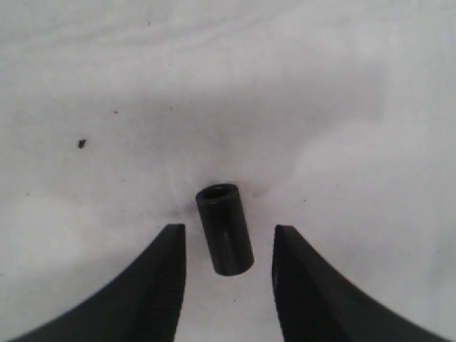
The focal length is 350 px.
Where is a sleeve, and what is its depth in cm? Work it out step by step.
Location: (226, 229)
Endpoints: (214, 184), (237, 274)
Apparent size = √((237 - 214)² + (274 - 184)²) = 93 px
Physical size ≈ 3.9 cm
Distance = focal length · physical size / apparent size = 350 · 3.9 / 93 = 14.7 cm
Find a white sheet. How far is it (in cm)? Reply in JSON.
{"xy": [342, 93], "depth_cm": 15.9}
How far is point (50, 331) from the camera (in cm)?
6.0
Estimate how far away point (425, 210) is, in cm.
19.4
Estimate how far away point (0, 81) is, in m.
0.114
